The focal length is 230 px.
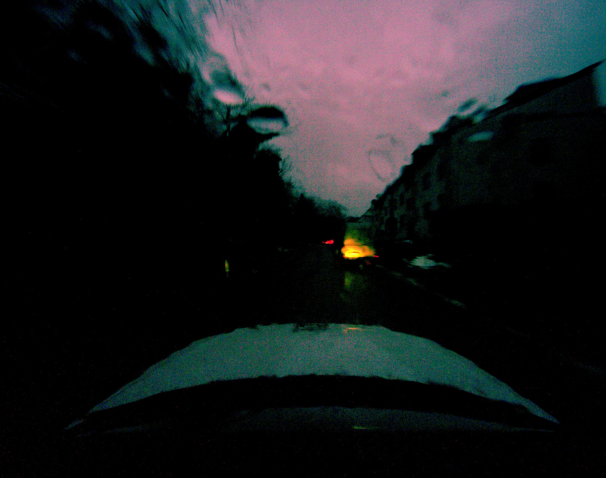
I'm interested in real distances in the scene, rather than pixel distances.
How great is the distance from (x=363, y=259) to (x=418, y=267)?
2.83 meters

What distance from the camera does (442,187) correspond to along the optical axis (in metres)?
18.3

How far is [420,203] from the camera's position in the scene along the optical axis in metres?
23.0

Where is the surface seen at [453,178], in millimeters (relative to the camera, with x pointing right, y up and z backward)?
(10921, 4332, -16888)

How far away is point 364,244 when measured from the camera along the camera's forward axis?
1291 cm

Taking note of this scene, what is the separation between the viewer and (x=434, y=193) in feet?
64.7

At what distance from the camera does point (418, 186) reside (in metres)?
23.6

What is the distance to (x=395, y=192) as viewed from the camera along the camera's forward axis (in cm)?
3177

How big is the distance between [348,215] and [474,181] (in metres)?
11.0

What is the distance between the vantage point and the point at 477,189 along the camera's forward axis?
1659cm

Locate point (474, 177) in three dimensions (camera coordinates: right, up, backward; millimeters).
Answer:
(12354, 4415, -16721)

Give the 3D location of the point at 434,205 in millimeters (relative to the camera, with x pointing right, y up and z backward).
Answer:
(11087, 2794, -19724)

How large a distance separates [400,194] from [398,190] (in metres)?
0.67

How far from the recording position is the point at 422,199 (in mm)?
22455

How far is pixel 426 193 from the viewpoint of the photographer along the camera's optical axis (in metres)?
21.5
